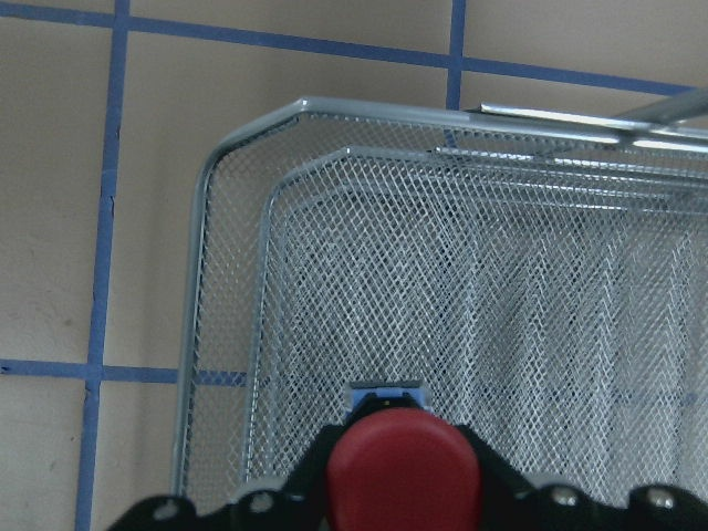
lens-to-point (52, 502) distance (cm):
34.2
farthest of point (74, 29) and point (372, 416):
point (74, 29)
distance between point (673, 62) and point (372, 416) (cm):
40.0
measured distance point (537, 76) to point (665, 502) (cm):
34.3
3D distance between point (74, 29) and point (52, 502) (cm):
31.9
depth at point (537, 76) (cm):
38.0
